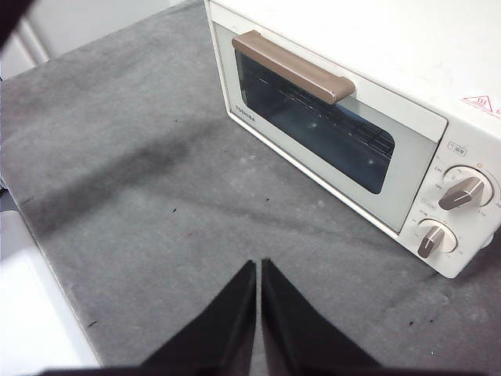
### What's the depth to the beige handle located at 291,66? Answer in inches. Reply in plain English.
From the viewpoint of this photo, the beige handle located at 291,66 is 12.7 inches away.

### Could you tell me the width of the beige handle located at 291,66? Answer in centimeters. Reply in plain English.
The beige handle located at 291,66 has a width of 2.5 centimeters.

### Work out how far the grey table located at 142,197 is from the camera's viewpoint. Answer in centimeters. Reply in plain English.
In this image, the depth of the grey table located at 142,197 is roughly 48.4 centimeters.

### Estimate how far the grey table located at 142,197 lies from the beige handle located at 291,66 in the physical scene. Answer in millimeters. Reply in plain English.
Going straight from the beige handle located at 291,66 to the grey table located at 142,197 covers 277 millimeters.

